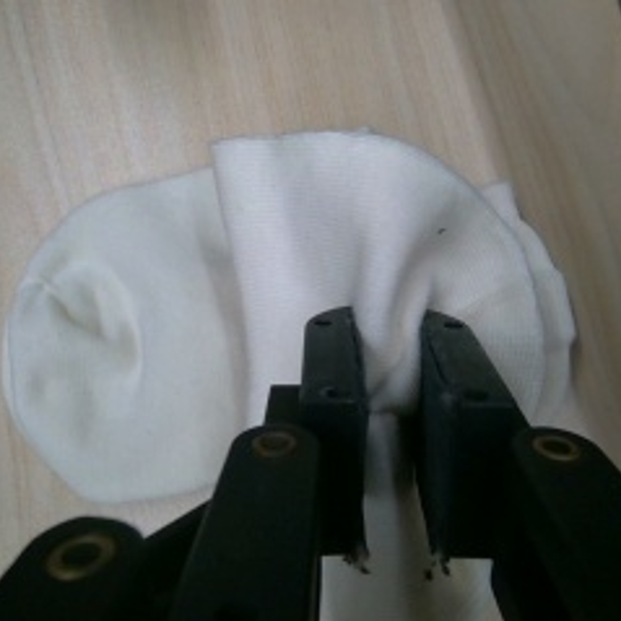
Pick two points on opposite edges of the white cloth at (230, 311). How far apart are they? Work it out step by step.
Physical size ≈ 14.8 cm
Edges: (6, 355), (544, 251)
Apparent size = sqrt((544 - 6)^2 + (355 - 251)^2) = 548 px
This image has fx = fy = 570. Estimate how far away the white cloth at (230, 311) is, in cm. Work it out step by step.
Distance = focal length * physical size / apparent size = 570 * 14.8 / 548 = 15.4 cm
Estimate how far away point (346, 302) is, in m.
0.104
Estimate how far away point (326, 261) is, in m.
0.103
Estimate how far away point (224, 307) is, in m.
0.156
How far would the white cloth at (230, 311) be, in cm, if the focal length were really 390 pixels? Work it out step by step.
Distance = focal length * physical size / apparent size = 390 * 14.8 / 548 = 10.5 cm
